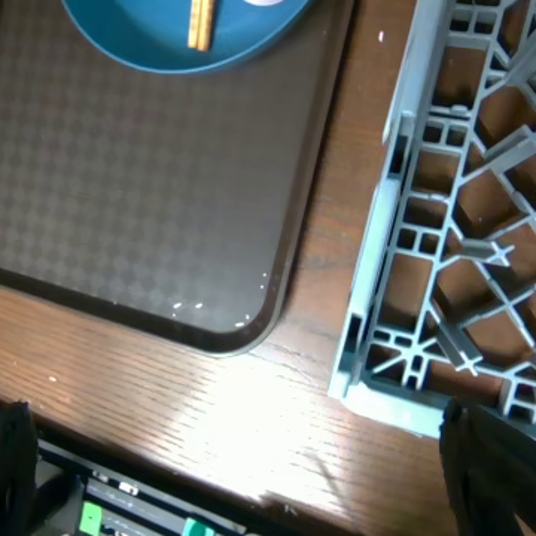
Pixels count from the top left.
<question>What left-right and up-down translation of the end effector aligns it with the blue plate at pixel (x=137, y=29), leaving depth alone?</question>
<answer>Left 6.9 cm, up 8.3 cm.</answer>
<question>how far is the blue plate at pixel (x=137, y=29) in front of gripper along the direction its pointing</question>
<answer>32.3 cm.</answer>
